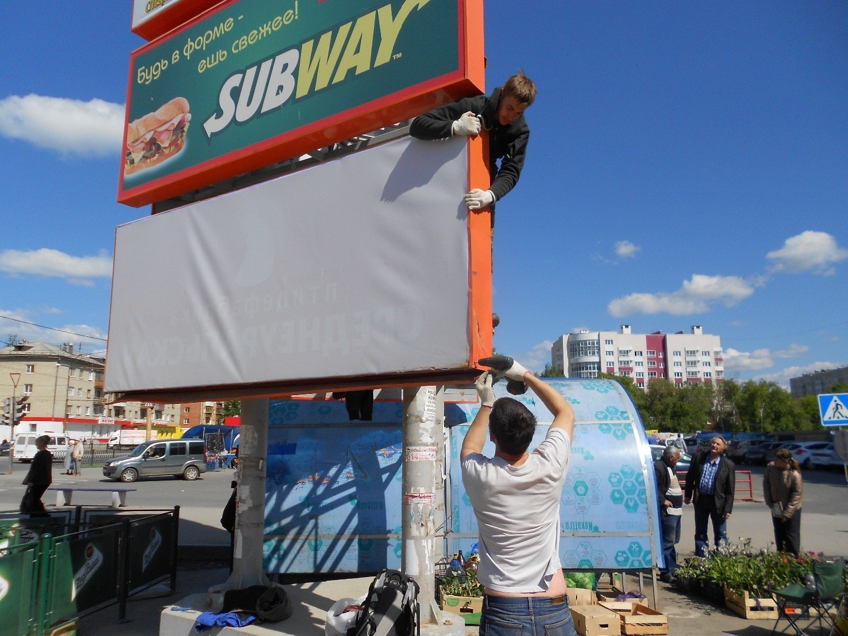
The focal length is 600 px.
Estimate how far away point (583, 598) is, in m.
7.309
